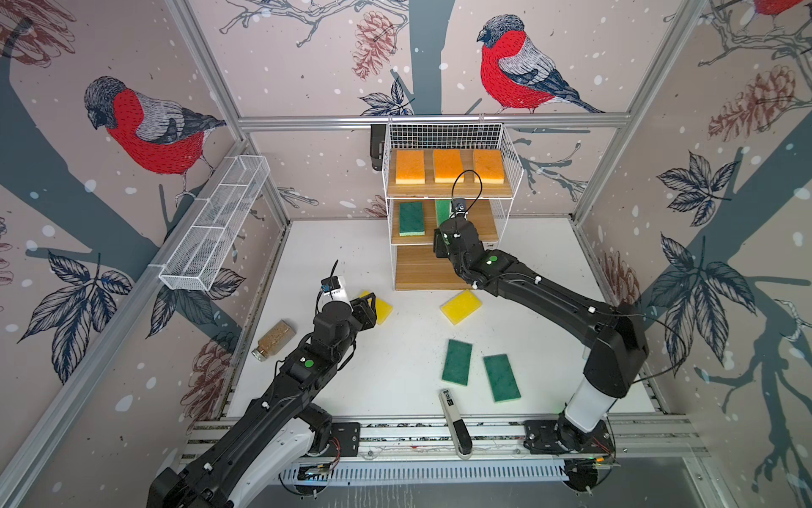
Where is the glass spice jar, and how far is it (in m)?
(279, 335), 0.878 m
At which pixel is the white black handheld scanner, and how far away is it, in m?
(462, 443), 0.692 m
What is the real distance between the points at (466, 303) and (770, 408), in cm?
65.6
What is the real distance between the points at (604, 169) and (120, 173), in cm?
133.1
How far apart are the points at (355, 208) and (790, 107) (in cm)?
114.2
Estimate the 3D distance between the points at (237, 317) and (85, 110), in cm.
63.1
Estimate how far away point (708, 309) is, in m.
0.699
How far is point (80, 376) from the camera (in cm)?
49.6
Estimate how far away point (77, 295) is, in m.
0.521
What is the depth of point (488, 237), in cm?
84.1
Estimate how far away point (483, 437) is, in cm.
75.9
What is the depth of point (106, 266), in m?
0.571
